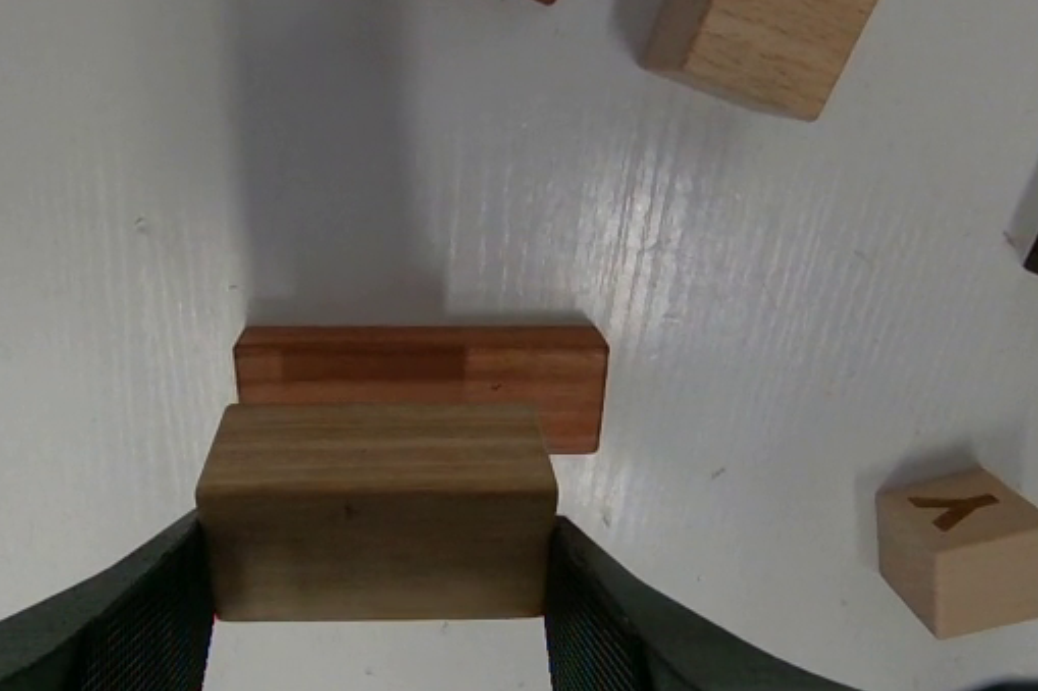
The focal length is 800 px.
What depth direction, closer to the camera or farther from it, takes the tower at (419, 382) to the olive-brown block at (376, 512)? closer
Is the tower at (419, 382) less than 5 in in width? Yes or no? yes
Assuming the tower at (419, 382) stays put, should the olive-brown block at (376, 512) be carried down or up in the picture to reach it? up
